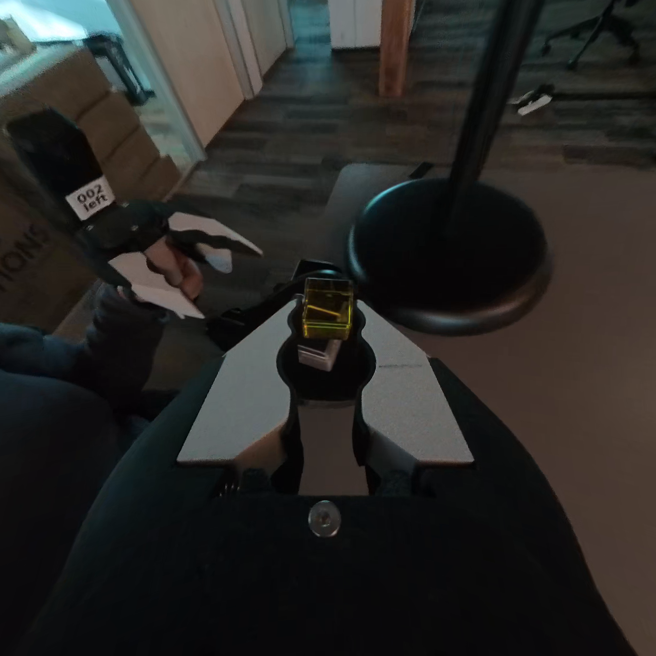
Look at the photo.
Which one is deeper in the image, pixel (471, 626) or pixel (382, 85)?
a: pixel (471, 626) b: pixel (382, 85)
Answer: b
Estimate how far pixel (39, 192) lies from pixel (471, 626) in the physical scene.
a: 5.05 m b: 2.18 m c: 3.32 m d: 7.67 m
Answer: b
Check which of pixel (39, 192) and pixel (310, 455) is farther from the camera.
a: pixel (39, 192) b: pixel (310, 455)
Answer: a
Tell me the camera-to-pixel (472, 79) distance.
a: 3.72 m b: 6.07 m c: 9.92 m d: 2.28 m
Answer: d
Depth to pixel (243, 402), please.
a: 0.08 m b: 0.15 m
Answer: a
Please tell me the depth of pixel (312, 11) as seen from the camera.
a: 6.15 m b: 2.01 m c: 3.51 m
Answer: c
